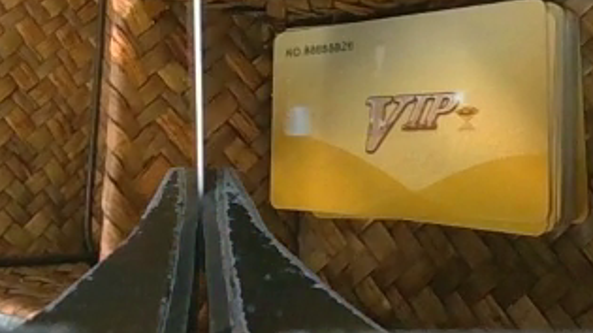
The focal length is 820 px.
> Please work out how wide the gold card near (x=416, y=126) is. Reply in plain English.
Best guess: 53 mm.
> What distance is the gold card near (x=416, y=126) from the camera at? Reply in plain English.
It's about 210 mm away.
